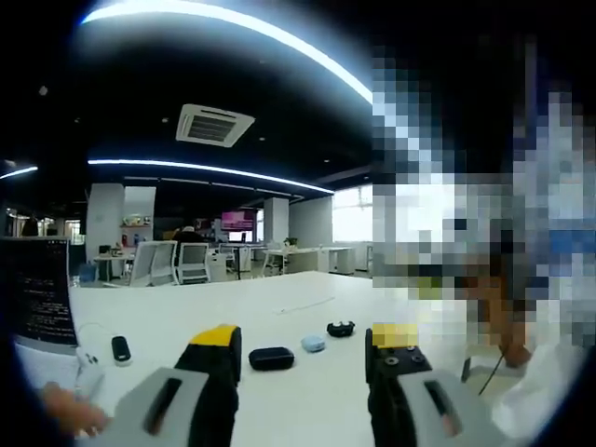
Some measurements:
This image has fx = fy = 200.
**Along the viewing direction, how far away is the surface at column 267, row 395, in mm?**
246 mm

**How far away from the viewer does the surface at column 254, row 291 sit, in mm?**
934 mm

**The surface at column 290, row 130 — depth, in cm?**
269.7 cm

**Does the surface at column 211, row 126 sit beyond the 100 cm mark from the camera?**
yes

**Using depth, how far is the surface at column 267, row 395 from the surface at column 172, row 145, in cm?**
360.3 cm

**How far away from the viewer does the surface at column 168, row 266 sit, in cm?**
186.4 cm

